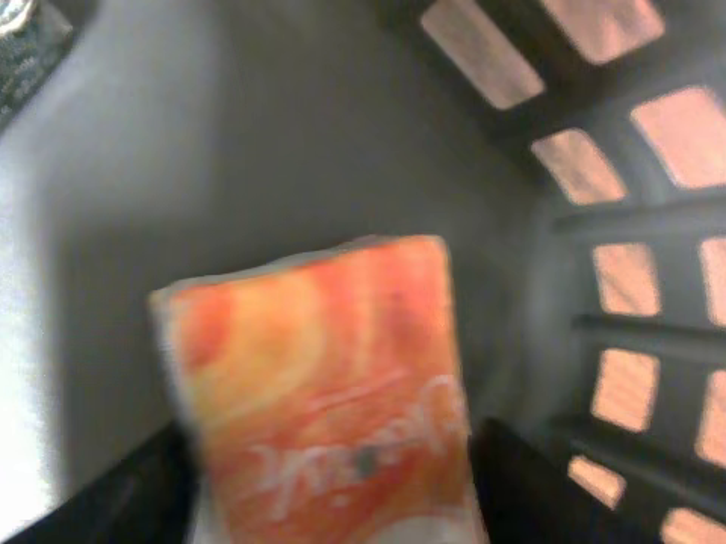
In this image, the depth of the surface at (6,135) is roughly 0.085 m.
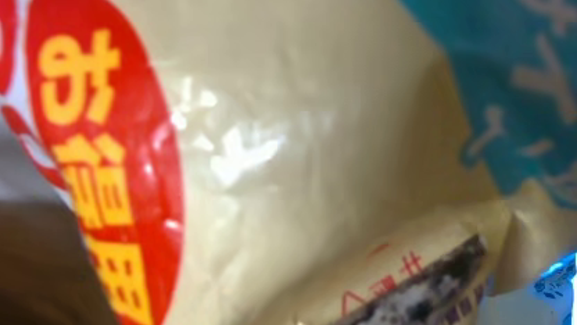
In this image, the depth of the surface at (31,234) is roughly 0.625 m.
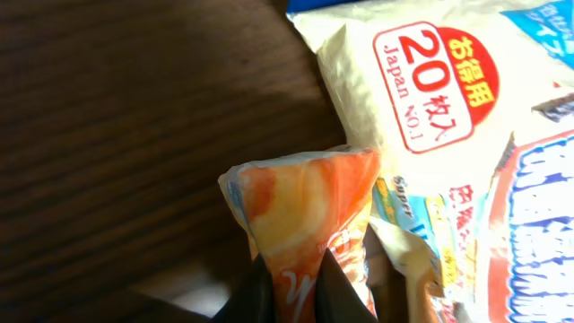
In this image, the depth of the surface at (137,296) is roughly 0.096 m.
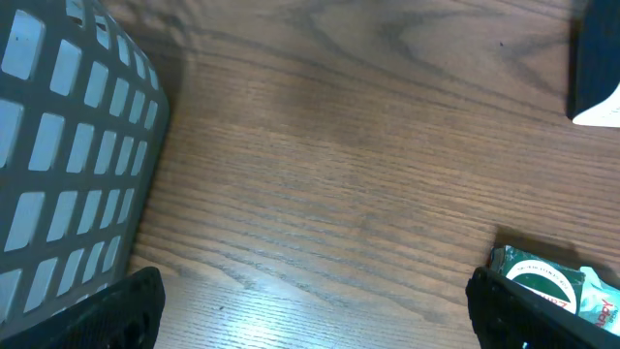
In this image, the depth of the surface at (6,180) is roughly 0.124 m.
